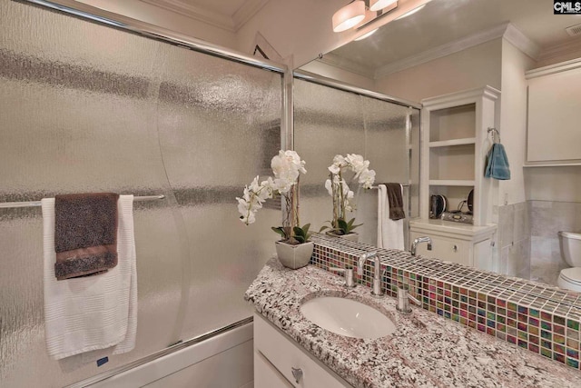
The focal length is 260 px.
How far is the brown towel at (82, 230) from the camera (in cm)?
95.6
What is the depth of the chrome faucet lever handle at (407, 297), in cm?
83.4
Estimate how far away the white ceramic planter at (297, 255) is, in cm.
122.9
